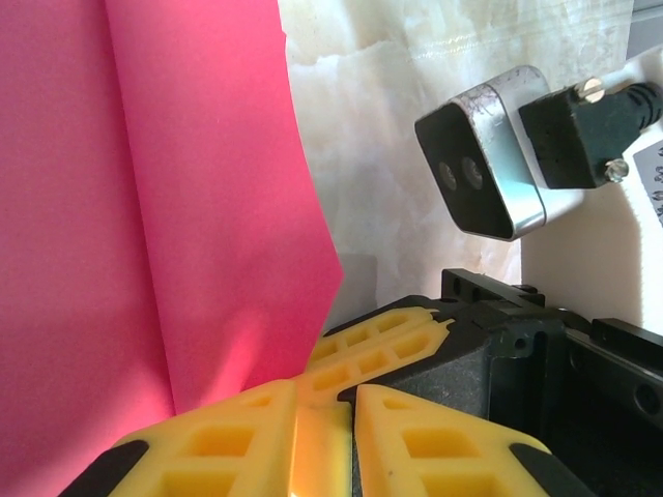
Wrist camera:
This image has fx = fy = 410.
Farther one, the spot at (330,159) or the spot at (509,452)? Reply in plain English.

The spot at (330,159) is further.

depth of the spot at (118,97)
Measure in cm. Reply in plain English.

Looks like 8.8 centimeters.

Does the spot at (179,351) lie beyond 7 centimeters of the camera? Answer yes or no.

yes

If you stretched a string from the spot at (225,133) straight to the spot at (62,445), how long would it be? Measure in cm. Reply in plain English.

Straight line: 8.0 centimeters.

